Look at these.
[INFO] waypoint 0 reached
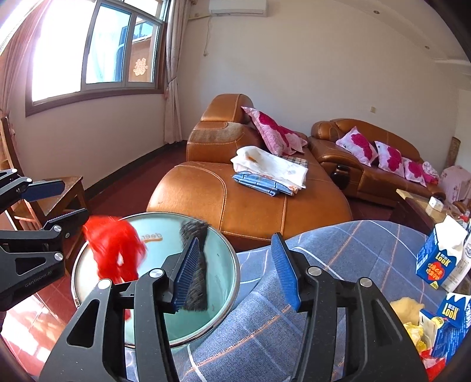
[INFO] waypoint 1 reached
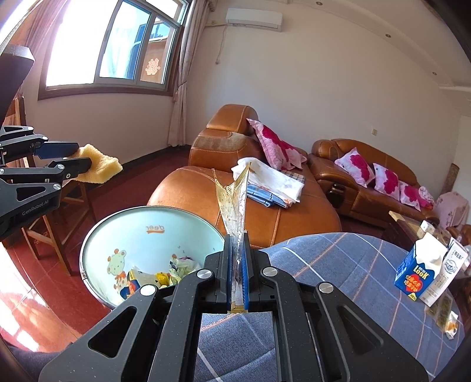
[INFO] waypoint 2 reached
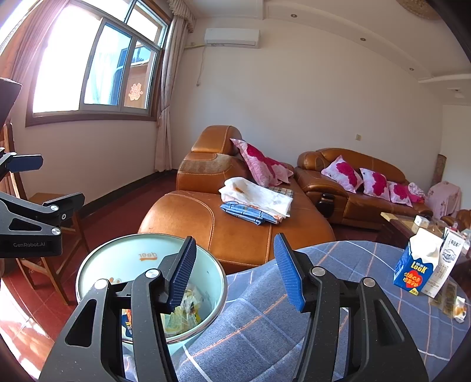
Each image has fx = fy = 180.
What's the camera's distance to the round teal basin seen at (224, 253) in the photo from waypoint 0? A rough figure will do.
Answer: 10 in
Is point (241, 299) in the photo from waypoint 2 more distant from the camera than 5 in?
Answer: yes
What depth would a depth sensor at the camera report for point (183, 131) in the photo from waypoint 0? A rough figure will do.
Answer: 101 in
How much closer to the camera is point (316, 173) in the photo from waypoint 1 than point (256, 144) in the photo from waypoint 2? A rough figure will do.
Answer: 34 in
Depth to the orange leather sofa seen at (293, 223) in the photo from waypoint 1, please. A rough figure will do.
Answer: 31 in
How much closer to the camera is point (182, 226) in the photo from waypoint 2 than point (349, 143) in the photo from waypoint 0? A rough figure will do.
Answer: 35 in
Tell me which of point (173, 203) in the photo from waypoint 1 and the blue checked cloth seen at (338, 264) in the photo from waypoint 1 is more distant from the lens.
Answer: point (173, 203) in the photo from waypoint 1
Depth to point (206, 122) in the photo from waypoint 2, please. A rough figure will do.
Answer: 98 in
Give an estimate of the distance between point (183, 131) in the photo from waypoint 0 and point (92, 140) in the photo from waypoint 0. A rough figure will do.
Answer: 61 in
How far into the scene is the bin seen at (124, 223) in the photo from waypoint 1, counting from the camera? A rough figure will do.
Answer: 11 in
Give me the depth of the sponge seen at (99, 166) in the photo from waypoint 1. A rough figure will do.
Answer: 6 in
